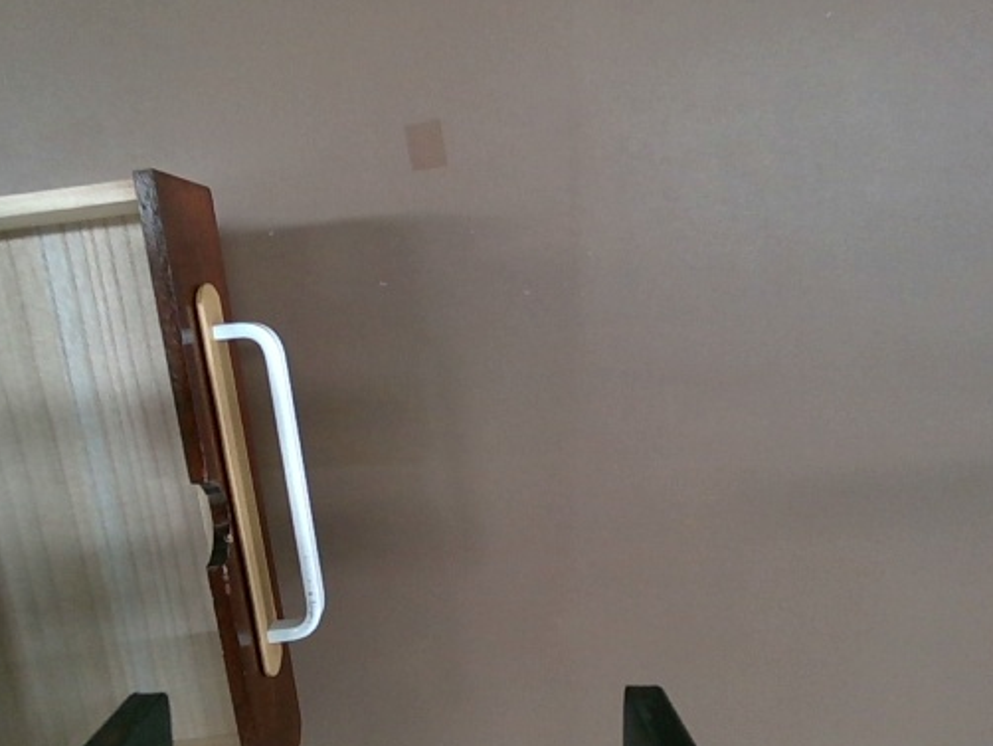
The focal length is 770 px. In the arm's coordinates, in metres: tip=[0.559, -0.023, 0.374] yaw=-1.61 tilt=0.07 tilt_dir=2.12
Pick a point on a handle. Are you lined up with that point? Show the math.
Handle: pixel (287, 630)
Going straight down, the gripper lands at: (459, 383)
Error right in the image ~ -0.083 m
Error up in the image ~ -0.102 m
Image right, in the arm's axes = (cos(yaw), sin(yaw)) = (cos(-1.61), sin(-1.61)) = (-0.039, -0.999)
Image up, in the arm's axes = (-sin(yaw), cos(yaw)) = (0.999, -0.039)
Move = error right * image right + error up * image up = -0.083 * (-0.039, -0.999) + (-0.102) * (0.999, -0.039) = (-0.099, 0.087) m
Goal = tip + move = (0.559, -0.023) + (-0.099, 0.087) = (0.460, 0.064) m
Length of the move = sqrt((-0.099)**2 + 0.087**2) = 0.132 m
Lined up (within 0.02 m)? 0.132 >= 0.02, so no
